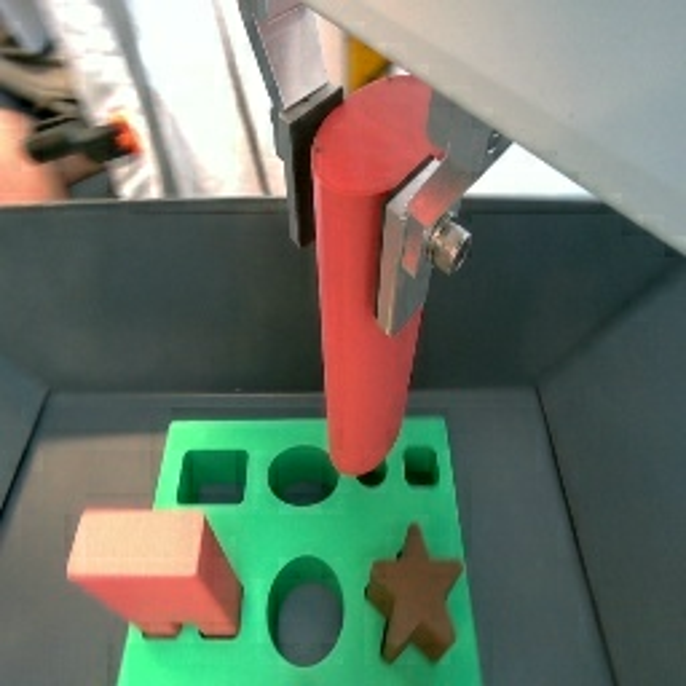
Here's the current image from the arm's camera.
So how far away from us is point 400,475 in this picture? A rough figure will do. Answer in a sentence.
I'd say 325 mm.
Along the optical axis, what's the offset from point 440,234 to point 312,513? A rough figure will do. Answer in a sentence.
Point 312,513 sits 197 mm further back.
Please determine whether point 539,84 is closer to the camera than point 489,588. (yes/no)
Yes
What's the range from the camera to point 148,140? A rough figure will do. Answer in a sentence.
That's 351 mm.
what is distance of point 681,338 to the camera
A rough figure will do. Tell me briefly.
About 329 mm from the camera.
